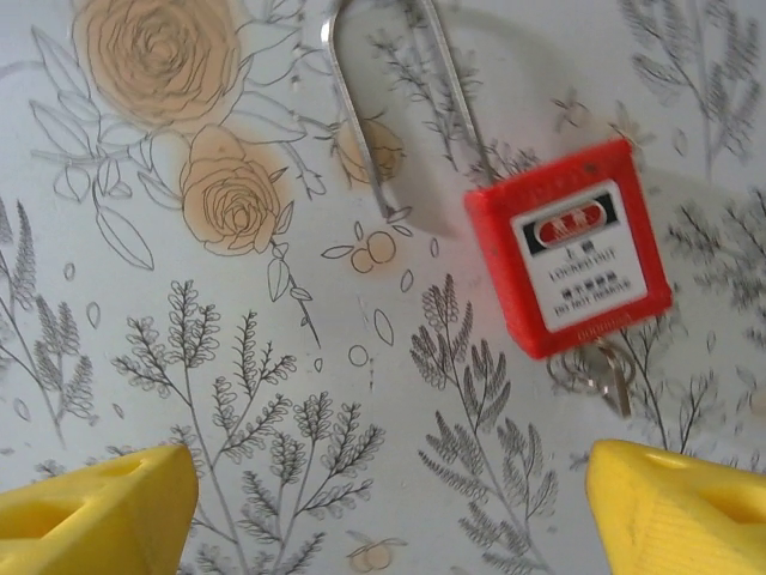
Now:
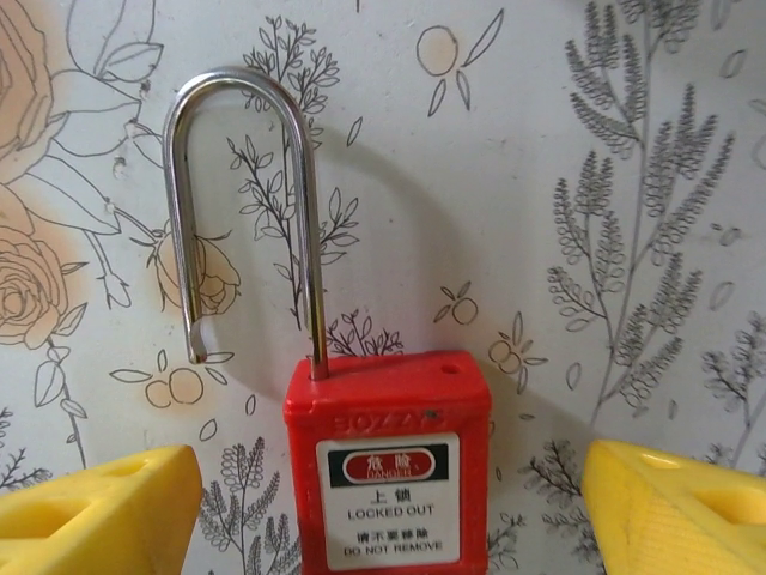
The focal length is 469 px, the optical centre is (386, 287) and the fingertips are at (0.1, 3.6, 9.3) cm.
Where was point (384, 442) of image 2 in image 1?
[561, 204]
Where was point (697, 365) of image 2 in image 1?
out of view
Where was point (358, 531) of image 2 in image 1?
[562, 289]
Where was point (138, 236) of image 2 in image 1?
[319, 133]
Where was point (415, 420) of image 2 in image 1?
[579, 176]
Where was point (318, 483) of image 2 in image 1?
[521, 256]
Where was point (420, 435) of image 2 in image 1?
[586, 189]
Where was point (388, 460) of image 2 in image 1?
[568, 220]
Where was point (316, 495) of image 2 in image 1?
[522, 267]
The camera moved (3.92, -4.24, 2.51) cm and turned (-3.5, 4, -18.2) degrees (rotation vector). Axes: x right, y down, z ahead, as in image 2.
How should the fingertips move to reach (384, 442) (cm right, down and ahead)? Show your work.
Match in image 1: (561, 204)
Lens distortion: small
Corrected for the turn = (561, 204) rotated by (3.5, -4, 18.2) degrees = (548, 230)
Parallax in y = 230 - 442 = -212 px
Pixels from centre = 230 - 287 = -57 px
Depth = (focal length × move down - pixels from centre × move ahead) / parallax = (469 × (-4.24) - (-57) × 2.51) / (-212) = (-1988.56 - (-143.07)) / (-212) = -1845.49 / (-212) = 8.7 cm
Right of the camera = (x - centre x) × depth / focal length = (384 - 386) × 8.7 / 469 = 0.0 cm
Down from the camera = (y - centre y) × depth / focal length = (442 - 287) × 8.7 / 469 = 2.9 cm
From the fingertips = (right, down, depth) - fingertips = (0.0, 2.9, 8.7) - (0.1, 3.6, 9.3) = (-0.1, -0.7, -0.6) cm
Between the fingers? yes
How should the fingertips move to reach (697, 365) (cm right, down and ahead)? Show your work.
Match in image 1: out of view, so can't triangulate
Estimated depth ≈ 10.8 cm
Right of the camera = (x - centre x) × depth / focal length = (697 - 386) × 10.8 / 469 = 7.2 cm
Down from the camera = (y - centre y) × depth / focal length = (365 - 287) × 10.8 / 469 = 1.8 cm
From the fingertips = (right, down, depth) - fingertips = (7.2, 1.8, 10.8) - (0.1, 3.6, 9.3) = (7.1, -1.8, 1.5) cm
Between the fingers? no
